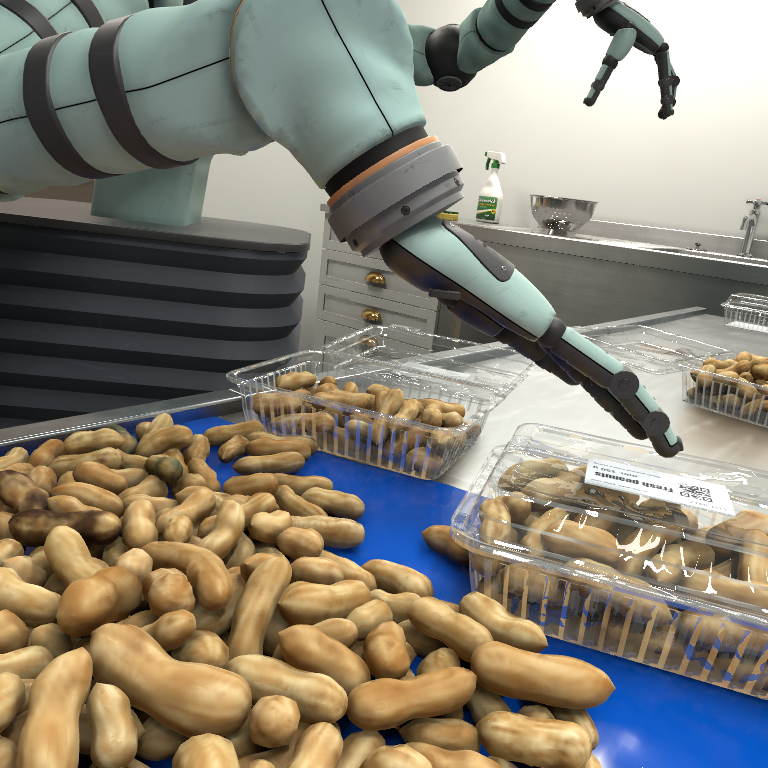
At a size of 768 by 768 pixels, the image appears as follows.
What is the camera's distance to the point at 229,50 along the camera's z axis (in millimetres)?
294

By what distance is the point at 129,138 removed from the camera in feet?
1.06

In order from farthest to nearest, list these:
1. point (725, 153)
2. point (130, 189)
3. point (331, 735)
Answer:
point (725, 153) → point (130, 189) → point (331, 735)

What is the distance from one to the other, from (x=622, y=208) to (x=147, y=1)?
92.29 inches

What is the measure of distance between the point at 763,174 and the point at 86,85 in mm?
2475

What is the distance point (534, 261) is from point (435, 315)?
0.45 m

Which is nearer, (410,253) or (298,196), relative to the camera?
(410,253)

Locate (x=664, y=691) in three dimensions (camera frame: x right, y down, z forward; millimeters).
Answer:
(107, 117, 264)

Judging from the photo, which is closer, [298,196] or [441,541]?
[441,541]

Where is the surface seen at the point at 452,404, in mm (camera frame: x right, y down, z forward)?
(51, 15, 511)

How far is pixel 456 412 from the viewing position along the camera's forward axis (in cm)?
46.0

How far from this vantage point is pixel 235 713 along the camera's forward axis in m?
0.20

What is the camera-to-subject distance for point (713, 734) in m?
0.24

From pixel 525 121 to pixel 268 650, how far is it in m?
2.86

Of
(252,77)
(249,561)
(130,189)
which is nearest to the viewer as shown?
(249,561)

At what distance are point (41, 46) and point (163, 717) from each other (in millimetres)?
303

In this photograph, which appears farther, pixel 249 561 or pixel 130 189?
pixel 130 189

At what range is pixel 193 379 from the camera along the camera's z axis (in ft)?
2.60

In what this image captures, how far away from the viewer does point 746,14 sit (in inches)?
88.79

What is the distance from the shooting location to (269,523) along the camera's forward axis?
0.995 feet

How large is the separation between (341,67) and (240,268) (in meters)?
0.50

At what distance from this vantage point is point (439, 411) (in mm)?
443

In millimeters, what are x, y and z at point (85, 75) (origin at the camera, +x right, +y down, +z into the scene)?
(-136, -140, 314)
